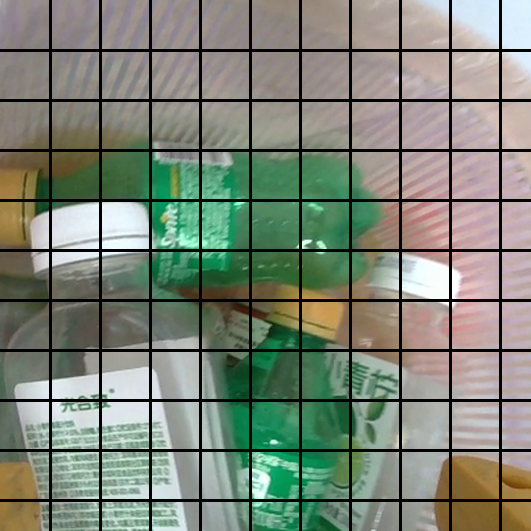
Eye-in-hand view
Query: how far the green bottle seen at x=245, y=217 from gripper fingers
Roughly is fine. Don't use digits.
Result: thirteen centimetres
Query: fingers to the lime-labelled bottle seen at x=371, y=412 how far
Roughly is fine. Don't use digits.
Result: fourteen centimetres
